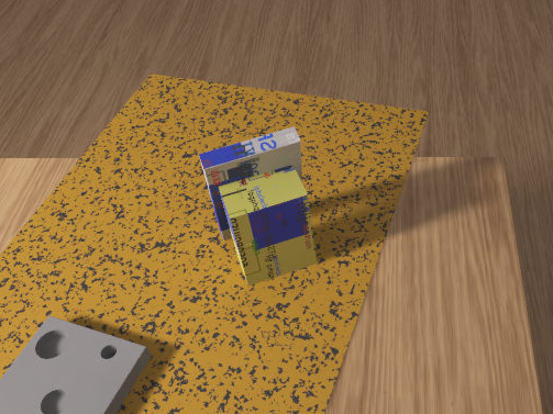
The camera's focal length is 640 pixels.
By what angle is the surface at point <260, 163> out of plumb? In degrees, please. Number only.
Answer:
14
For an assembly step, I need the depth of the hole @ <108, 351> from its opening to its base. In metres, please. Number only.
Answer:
0.011
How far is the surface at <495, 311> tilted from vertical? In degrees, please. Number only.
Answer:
90
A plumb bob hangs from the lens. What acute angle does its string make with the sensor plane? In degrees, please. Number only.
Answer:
45
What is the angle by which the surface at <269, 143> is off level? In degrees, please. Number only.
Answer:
15
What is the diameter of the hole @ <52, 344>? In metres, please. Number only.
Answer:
0.026
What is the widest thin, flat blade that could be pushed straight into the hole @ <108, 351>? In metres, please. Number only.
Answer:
0.013
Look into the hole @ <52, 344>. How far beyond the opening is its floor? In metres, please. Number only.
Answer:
0.009
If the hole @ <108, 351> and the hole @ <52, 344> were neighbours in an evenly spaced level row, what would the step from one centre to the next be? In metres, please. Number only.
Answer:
0.048
